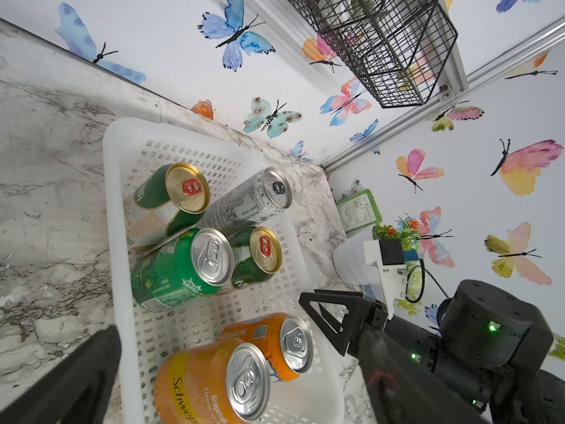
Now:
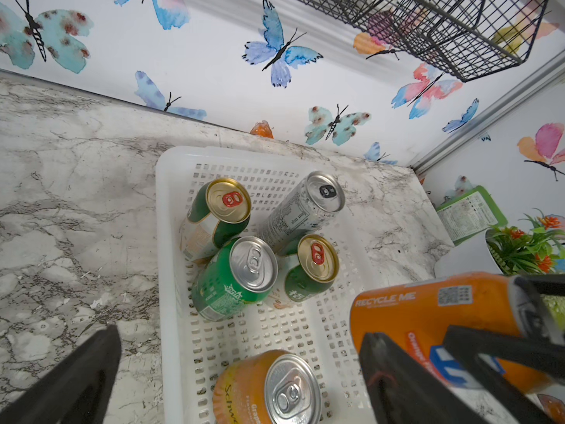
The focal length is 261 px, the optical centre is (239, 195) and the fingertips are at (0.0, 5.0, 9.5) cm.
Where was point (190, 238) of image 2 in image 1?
[137, 225]
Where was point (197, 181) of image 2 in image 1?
[143, 159]
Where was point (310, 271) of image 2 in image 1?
[259, 263]
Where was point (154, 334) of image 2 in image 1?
[85, 331]
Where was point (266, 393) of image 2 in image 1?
[227, 383]
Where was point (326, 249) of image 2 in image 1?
[272, 242]
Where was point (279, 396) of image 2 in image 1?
[237, 384]
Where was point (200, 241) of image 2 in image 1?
[150, 229]
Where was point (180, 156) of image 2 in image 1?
[131, 129]
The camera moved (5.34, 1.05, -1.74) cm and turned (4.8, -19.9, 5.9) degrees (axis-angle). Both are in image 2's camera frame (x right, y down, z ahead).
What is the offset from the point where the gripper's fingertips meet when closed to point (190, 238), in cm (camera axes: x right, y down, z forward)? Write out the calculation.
Match in image 1: (137, 225)
Lens distortion: small
Corrected for the turn = (137, 225) rotated by (-4.8, 19.9, -5.9) degrees = (236, 250)
Shift in x = 236 - 190 = 46 px
Pixels from centre = 236 - 239 = -3 px
Depth = (focal length * move right - pixels from centre * move ahead) / shift = (261 * 5.34 - (-3) * (-1.74)) / 46 = (1393.74 - 5.22) / 46 = 1388.52 / 46 = 30.2 cm
Right of the camera: about -5.5 cm
Down from the camera: about 4.7 cm
Offset = (right, down, depth) - fingertips = (-5.5, 4.7, 30.2) - (0.0, 5.0, 9.5) = (-5.5, -0.3, 20.7) cm
Would the fingertips close on that exact spot? no
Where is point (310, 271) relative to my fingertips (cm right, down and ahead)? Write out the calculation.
Match in image 1: (259, 263)
Lens distortion: small
Corrected for the turn = (259, 263) rotated by (-4.8, 19.9, -5.9) degrees = (368, 287)
Shift in x = 368 - 310 = 58 px
Pixels from centre = 368 - 239 = 129 px
Depth = (focal length * move right - pixels from centre * move ahead) / shift = (261 * 5.34 - 129 * (-1.74)) / 58 = (1393.74 - (-224.46)) / 58 = 1618.2 / 58 = 27.9 cm
Right of the camera: about 7.5 cm
Down from the camera: about 7.6 cm
Offset = (right, down, depth) - fingertips = (7.5, 7.6, 27.9) - (0.0, 5.0, 9.5) = (7.5, 2.6, 18.4) cm
Would the fingertips close on that exact spot? no
